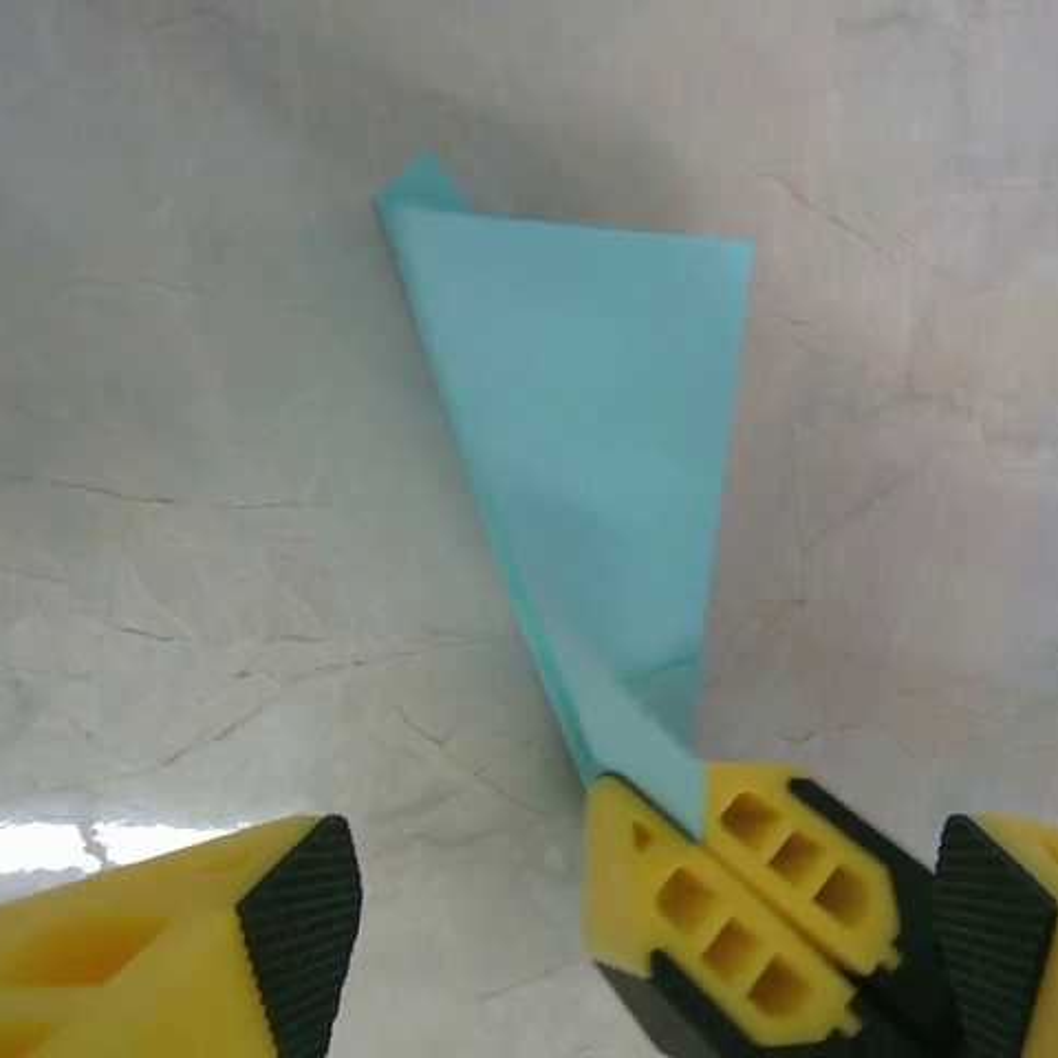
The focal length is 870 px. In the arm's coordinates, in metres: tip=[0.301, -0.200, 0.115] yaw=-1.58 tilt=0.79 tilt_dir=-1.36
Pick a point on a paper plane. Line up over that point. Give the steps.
Paper plane: pixel (596, 422)
Going straight down, the gripper lands at: (268, 614)
Offset right in the picture ≈ 0.075 m
Offset up in the picture ≈ 0.027 m
Picture right, in the arm's axes = (cos(yaw), sin(yaw)) = (cos(-1.58), sin(-1.58)) = (-0.009, -1.000)
Picture up, in the arm's axes = (-sin(yaw), cos(yaw)) = (1.000, -0.009)
Move = offset right * picture right + offset up * picture up = 0.075 * (-0.009, -1.000) + 0.027 * (1.000, -0.009) = (0.026, -0.075) m
Goal = tip + move = (0.301, -0.200) + (0.026, -0.075) = (0.327, -0.275) m
Distance to move = sqrt(0.026^2 + (-0.075)^2) = 0.079 m
Lined up before moving (within 0.02 m)? 0.079 >= 0.02, so no
